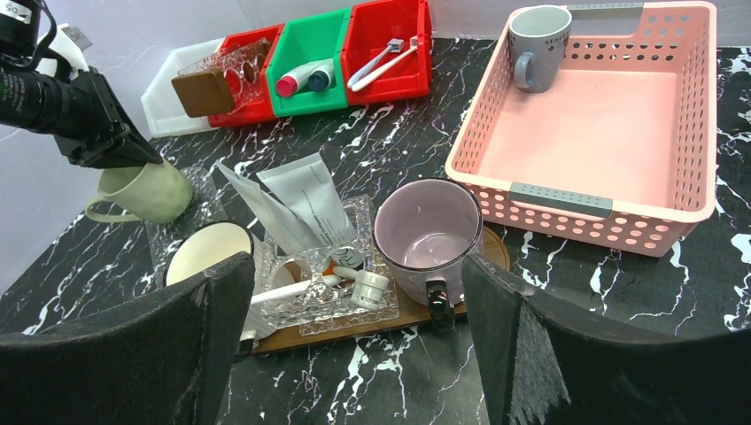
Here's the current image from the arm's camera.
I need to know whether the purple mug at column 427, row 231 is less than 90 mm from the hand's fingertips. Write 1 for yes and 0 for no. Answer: 0
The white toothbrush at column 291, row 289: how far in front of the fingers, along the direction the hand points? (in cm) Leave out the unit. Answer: 6.9
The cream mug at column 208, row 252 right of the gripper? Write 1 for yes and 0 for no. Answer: 0
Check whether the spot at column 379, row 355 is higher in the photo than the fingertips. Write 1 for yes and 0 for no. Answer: 0
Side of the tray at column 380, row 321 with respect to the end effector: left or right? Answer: right
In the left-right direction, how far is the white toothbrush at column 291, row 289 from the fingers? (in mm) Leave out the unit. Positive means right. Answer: -58
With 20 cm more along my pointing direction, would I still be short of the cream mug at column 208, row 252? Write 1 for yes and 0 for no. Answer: 0
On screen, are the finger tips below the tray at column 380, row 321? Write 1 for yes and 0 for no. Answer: 0
